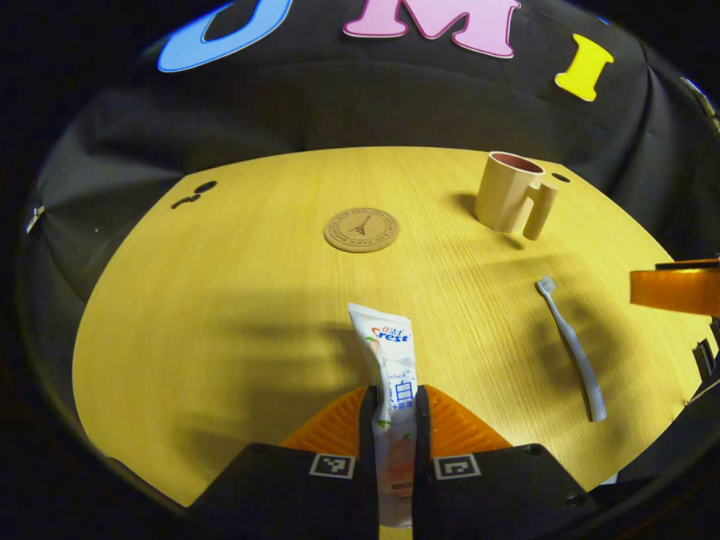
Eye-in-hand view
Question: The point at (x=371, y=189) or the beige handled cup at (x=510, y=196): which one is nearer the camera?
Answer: The beige handled cup at (x=510, y=196)

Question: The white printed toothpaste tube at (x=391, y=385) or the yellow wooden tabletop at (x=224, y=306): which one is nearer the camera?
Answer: The white printed toothpaste tube

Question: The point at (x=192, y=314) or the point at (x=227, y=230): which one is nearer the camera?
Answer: The point at (x=192, y=314)

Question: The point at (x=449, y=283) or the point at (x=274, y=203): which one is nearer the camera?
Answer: The point at (x=449, y=283)

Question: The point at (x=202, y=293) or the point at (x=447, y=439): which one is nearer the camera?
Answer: The point at (x=447, y=439)

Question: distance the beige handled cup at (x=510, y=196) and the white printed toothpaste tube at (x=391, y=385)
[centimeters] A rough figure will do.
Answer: 27 cm

